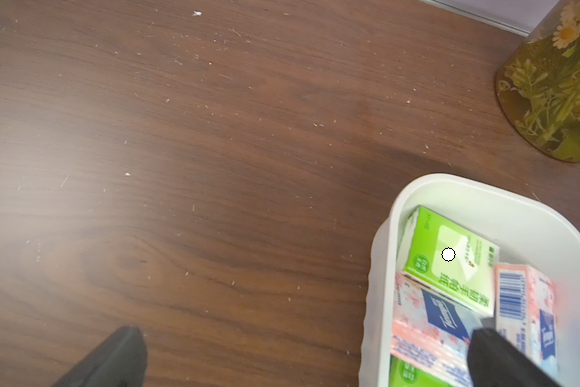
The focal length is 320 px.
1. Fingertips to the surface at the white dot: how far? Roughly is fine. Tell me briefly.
The separation between the fingertips and the surface at the white dot measures 18cm.
